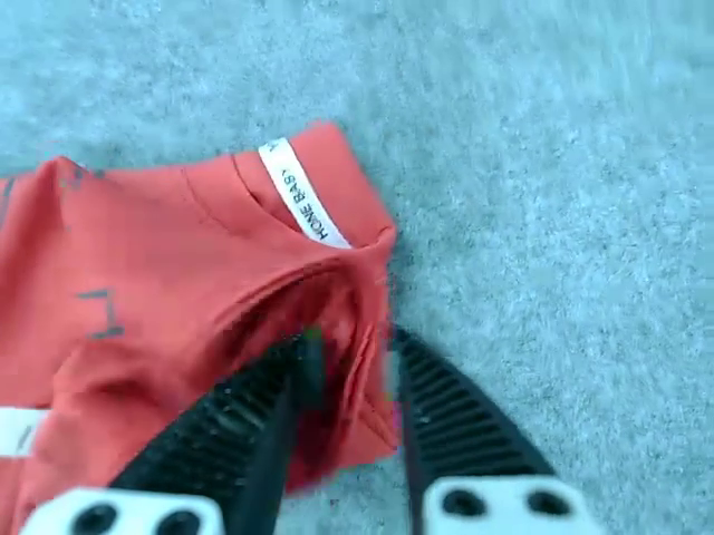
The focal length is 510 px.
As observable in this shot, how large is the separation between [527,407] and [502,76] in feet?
0.490

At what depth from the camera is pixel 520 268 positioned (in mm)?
224

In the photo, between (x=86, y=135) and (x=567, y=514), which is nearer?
(x=567, y=514)

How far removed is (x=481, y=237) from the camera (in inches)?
8.72

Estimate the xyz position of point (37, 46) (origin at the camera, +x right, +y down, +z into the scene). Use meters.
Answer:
(-0.117, -0.082, 0.194)

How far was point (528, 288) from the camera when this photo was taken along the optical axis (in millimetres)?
223

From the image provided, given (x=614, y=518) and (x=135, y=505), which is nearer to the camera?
(x=135, y=505)

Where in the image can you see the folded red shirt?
[169,280]

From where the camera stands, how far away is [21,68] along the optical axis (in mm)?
192

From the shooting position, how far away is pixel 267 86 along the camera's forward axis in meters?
0.211

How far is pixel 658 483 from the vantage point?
8.88 inches

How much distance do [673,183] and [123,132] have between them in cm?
25.2

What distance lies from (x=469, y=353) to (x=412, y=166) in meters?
0.084

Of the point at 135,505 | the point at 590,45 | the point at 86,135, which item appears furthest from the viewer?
the point at 590,45

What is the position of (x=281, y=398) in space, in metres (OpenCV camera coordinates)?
(-0.013, 0.028, 0.104)

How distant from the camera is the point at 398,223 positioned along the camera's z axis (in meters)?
0.215

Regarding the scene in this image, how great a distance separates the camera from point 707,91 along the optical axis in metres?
0.262

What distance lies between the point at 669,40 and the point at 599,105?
2.45 inches
